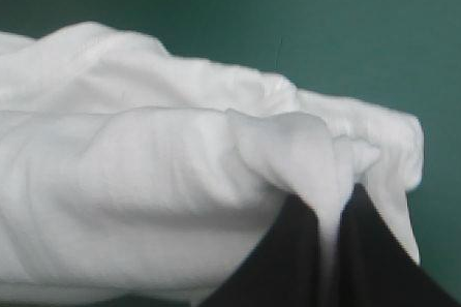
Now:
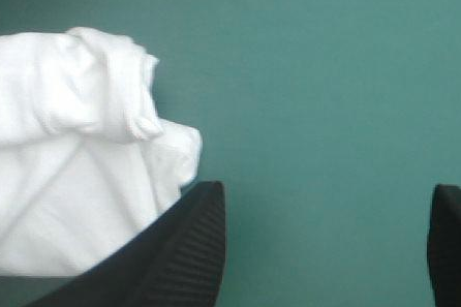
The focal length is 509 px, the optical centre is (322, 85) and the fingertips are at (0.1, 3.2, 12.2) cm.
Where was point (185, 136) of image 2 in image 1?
[406, 128]
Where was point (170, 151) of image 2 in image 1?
[391, 147]
